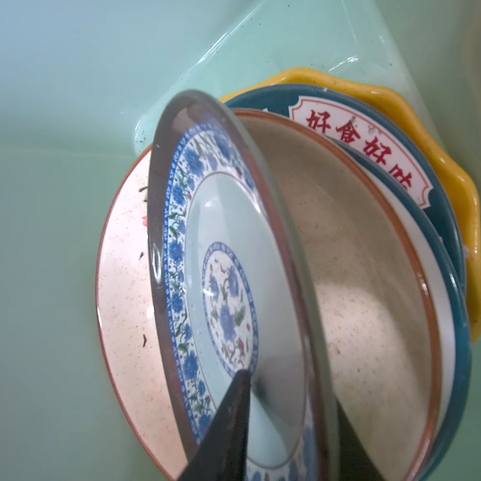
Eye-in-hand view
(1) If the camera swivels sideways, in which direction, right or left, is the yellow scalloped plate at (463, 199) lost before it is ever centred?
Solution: Left
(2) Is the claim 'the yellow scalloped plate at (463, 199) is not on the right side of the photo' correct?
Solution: No
